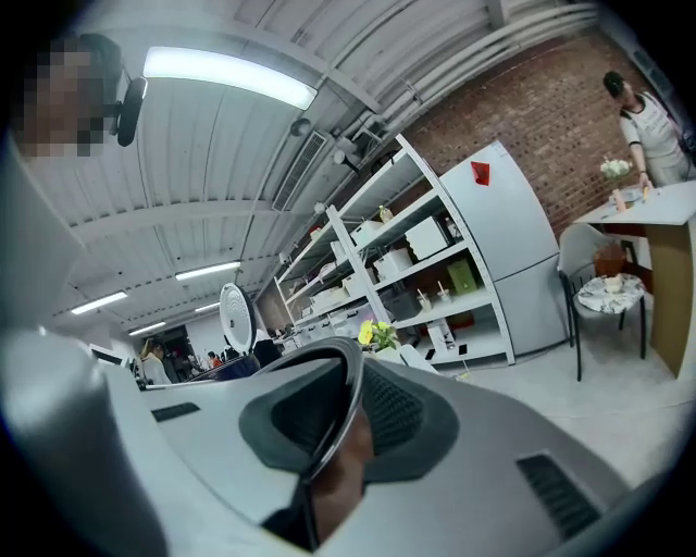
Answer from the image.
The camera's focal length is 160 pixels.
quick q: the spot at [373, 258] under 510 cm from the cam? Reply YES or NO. YES
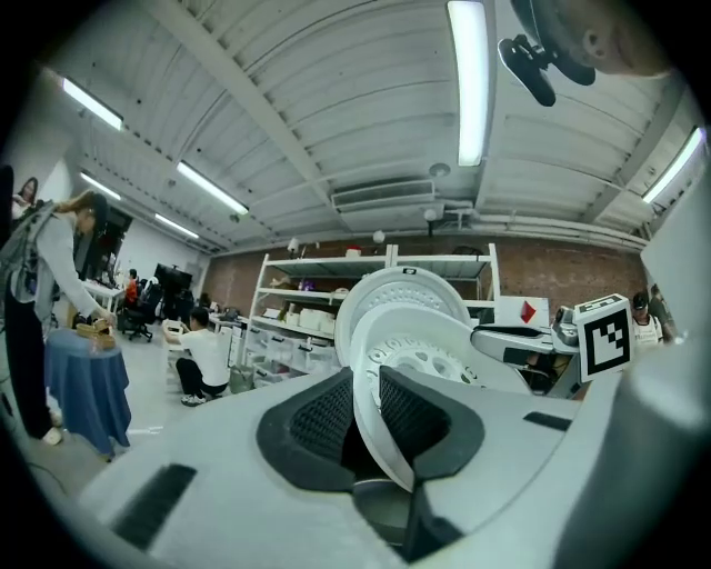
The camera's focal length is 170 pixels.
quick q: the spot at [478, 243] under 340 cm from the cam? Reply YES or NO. YES
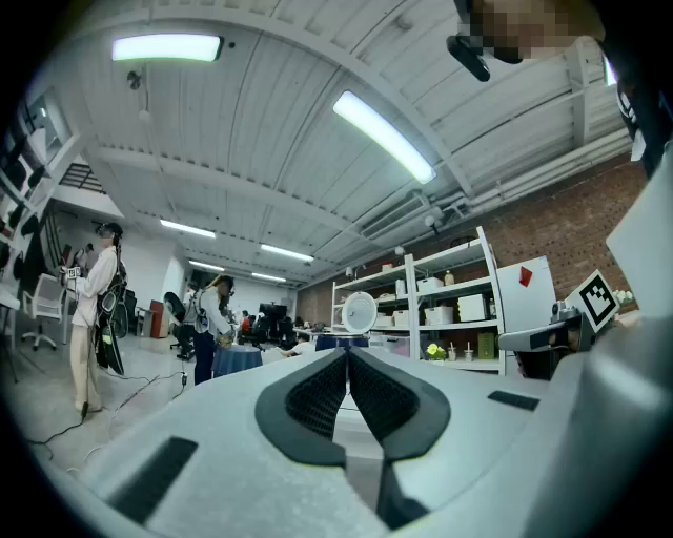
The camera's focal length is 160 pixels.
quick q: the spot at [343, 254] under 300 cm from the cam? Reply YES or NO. NO
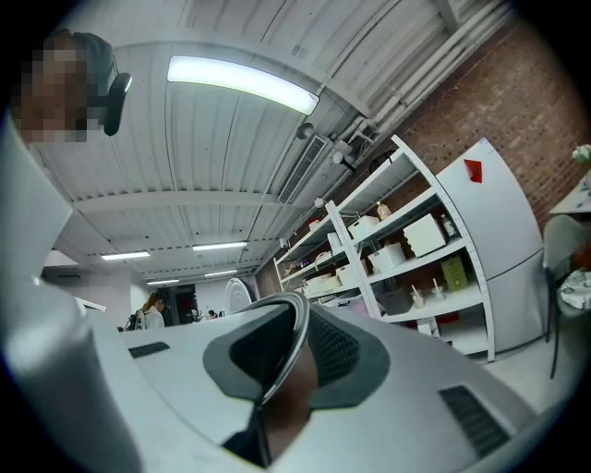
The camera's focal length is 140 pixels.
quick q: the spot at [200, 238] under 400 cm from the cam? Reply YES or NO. YES
